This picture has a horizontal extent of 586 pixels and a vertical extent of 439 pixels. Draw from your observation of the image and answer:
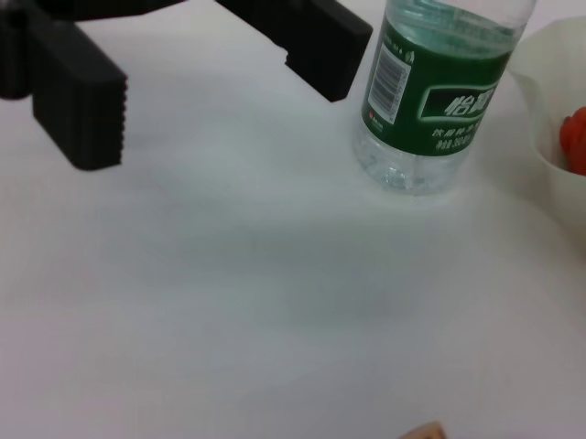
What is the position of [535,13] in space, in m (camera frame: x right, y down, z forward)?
(0.190, -0.167, 0.450)

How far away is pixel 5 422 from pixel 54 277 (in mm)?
62

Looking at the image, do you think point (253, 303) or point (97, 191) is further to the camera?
point (97, 191)

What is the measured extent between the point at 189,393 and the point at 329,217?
11.0 cm

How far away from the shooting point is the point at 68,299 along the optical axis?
8.97 inches

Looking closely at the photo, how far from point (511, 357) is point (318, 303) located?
84 mm

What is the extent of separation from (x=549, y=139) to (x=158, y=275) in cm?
19.4

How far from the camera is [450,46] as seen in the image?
23.1 centimetres

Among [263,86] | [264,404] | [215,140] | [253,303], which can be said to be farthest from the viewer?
[263,86]

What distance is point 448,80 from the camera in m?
0.24

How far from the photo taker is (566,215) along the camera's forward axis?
0.903ft

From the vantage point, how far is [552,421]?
0.22m

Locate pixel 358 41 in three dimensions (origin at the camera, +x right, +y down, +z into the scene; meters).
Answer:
(0.016, -0.049, 0.152)

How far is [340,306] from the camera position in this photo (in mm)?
241

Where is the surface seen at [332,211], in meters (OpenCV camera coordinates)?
(0.017, -0.005, 0.278)

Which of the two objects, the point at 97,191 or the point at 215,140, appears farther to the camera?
the point at 215,140

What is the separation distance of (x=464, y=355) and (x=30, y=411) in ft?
0.55

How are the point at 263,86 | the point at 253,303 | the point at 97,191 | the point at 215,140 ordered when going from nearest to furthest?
the point at 253,303
the point at 97,191
the point at 215,140
the point at 263,86

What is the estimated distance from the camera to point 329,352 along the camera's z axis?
0.741 feet

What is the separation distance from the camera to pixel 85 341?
8.53 inches

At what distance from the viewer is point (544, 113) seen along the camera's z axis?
272 millimetres

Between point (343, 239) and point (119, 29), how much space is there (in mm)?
215

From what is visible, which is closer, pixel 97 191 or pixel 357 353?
pixel 357 353
